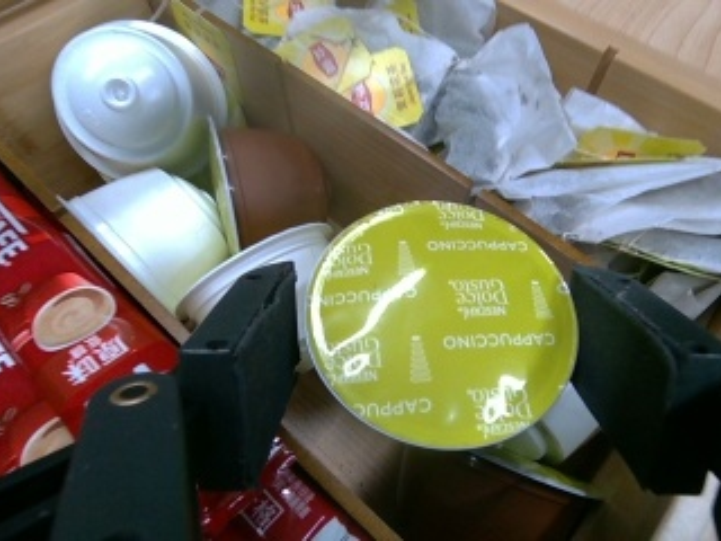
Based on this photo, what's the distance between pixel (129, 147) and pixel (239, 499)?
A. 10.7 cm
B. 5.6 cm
A. 10.7 cm
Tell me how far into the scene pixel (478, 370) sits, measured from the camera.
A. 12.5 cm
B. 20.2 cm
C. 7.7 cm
C. 7.7 cm
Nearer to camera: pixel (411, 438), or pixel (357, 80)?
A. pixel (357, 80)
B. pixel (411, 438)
B. pixel (411, 438)
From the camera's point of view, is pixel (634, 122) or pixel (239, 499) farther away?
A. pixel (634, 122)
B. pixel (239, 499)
A. pixel (634, 122)
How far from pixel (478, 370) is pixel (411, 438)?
1.5 cm
